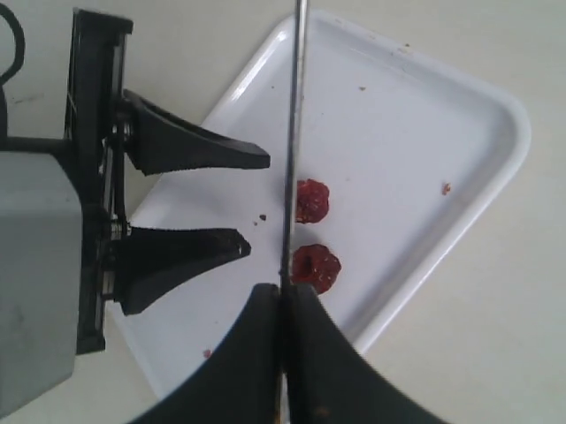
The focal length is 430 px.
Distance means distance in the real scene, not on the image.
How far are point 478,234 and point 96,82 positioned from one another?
18.5cm

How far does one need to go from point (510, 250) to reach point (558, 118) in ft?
0.22

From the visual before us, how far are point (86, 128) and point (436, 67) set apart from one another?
18.4 cm

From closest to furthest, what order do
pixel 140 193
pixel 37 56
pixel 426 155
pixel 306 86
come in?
pixel 426 155 → pixel 306 86 → pixel 140 193 → pixel 37 56

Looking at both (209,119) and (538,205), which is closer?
(538,205)

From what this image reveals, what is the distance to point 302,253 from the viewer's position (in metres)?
0.24

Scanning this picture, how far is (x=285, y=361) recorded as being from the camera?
4.18 inches

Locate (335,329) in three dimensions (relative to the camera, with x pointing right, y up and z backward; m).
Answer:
(0.011, -0.028, -0.092)

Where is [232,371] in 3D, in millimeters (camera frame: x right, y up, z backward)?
(-8, -30, -75)

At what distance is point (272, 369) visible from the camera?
80mm

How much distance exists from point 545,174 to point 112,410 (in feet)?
0.98

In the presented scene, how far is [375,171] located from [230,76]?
0.494 ft

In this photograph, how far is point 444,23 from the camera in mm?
256

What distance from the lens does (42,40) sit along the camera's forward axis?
20.50 inches

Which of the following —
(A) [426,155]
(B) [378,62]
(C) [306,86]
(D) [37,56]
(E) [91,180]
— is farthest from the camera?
(D) [37,56]

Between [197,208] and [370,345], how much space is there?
15.4 cm

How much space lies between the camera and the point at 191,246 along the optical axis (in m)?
0.20

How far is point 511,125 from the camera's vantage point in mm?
216

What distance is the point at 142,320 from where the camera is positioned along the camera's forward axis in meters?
0.30

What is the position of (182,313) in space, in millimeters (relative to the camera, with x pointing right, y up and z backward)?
(-65, -78, -289)

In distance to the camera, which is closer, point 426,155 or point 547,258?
point 547,258

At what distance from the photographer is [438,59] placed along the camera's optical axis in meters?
0.25

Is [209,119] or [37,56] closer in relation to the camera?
[209,119]
